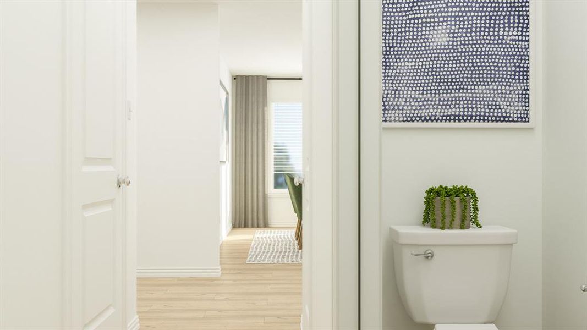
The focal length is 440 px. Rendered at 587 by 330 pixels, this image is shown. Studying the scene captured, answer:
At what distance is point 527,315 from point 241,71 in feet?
17.4

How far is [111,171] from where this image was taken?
1938mm

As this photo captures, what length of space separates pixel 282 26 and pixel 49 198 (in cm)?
335

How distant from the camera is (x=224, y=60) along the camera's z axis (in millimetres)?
5637

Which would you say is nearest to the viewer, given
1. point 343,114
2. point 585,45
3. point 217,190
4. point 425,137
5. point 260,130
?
point 343,114

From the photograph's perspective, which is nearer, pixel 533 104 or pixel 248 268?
pixel 533 104

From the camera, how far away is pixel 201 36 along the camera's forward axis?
11.7ft

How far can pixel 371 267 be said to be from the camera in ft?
2.04

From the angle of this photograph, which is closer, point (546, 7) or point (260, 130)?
point (546, 7)

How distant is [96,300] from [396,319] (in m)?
1.21

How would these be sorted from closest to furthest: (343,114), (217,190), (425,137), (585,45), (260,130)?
1. (343,114)
2. (585,45)
3. (425,137)
4. (217,190)
5. (260,130)

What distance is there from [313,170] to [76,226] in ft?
2.85

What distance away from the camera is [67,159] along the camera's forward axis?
150cm

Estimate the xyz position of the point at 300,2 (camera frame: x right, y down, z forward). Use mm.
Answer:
(57, -1393, 3746)

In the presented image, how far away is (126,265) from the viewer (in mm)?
2137

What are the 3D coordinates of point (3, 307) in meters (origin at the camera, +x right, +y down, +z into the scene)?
(-0.78, 0.38, 1.18)

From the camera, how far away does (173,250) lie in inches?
140

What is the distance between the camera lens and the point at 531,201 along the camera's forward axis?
1.74m

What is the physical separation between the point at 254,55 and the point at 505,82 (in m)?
4.08

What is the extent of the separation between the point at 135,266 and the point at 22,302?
3.55ft

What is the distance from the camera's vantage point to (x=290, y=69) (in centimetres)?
624

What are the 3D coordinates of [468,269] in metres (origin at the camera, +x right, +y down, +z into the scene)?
(0.64, 0.39, 1.61)

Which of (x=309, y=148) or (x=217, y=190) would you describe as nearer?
(x=309, y=148)
